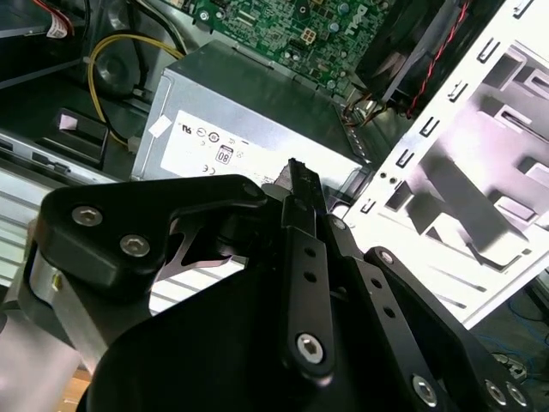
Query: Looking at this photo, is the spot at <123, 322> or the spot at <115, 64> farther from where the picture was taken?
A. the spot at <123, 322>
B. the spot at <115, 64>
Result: B
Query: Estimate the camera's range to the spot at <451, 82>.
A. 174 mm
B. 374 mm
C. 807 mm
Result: A
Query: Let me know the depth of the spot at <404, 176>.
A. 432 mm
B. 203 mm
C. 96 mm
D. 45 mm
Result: B
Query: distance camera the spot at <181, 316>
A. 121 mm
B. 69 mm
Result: B
